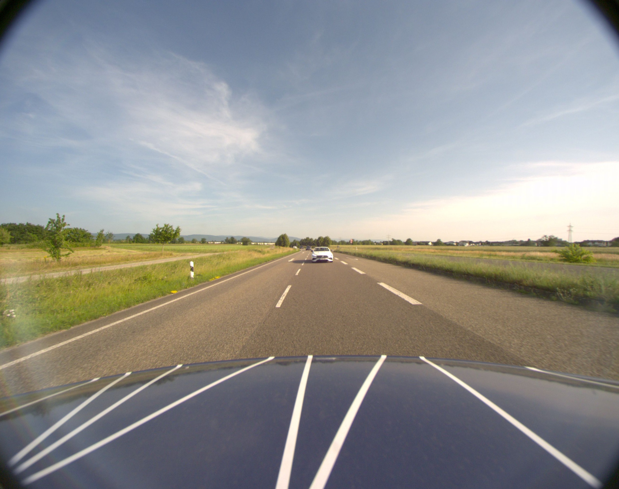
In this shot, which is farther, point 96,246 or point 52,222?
point 96,246

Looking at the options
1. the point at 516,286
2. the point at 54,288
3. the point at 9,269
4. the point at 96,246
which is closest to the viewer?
the point at 516,286

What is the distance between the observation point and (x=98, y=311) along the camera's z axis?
19.3 feet

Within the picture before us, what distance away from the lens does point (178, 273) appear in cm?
1386

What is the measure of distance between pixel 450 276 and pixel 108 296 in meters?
13.5

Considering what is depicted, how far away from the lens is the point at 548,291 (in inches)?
231

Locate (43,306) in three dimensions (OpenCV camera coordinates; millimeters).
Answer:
(-8341, 1867, 6780)

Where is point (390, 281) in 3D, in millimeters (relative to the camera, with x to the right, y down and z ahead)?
(3518, 1511, 9535)

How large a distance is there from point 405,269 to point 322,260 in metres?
8.28

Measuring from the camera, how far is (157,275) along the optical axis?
14201mm

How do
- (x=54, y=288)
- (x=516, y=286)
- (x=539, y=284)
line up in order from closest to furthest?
(x=539, y=284) < (x=516, y=286) < (x=54, y=288)

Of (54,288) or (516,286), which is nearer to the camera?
(516,286)

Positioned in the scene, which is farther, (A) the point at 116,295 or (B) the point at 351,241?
(B) the point at 351,241

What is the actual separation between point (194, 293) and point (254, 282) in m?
2.80

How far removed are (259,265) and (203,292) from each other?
1115 cm

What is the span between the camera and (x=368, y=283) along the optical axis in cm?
917

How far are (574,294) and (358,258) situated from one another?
1888 cm

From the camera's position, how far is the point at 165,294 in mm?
7736

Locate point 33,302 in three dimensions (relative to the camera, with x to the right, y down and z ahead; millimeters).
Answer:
(-9431, 1894, 7403)

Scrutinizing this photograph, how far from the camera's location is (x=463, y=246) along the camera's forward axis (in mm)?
60884

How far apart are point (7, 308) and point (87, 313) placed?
10.1 feet

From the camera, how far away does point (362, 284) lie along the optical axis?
8938 mm

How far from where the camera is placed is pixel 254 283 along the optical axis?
33.0 ft
